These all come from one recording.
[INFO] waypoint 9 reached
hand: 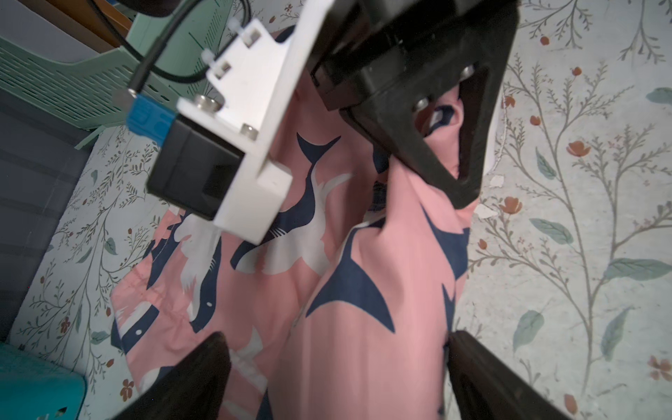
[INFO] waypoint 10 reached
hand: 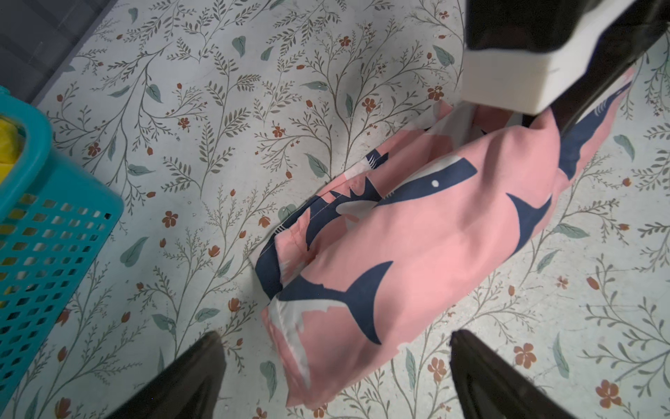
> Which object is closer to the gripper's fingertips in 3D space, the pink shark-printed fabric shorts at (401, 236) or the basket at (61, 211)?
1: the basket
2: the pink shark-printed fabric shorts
2: the pink shark-printed fabric shorts
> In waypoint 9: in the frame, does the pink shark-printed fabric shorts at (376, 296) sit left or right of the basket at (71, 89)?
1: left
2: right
2: right
